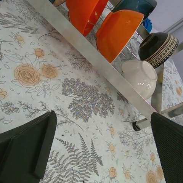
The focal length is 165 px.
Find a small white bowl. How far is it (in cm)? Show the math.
Position in the image: (140, 76)
Edges: (127, 61), (154, 89)
Size in the image = √((154 − 127)² + (89 − 61)²) = 39 px
Real size ≈ 8.5 cm
Depth = focal length × real size ÷ size in the image = 165 × 8.5 ÷ 39 = 36.0 cm
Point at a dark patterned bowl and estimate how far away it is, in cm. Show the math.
Position in the image: (157, 45)
Edges: (143, 40), (170, 56)
Size in the image = √((170 − 143)² + (56 − 40)²) = 31 px
Real size ≈ 8.4 cm
Depth = focal length × real size ÷ size in the image = 165 × 8.4 ÷ 31 = 44.7 cm
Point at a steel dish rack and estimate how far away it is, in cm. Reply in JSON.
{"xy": [94, 56], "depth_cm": 28.7}
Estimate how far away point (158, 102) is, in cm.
36.5
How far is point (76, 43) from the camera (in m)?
0.28
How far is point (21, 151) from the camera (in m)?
0.09
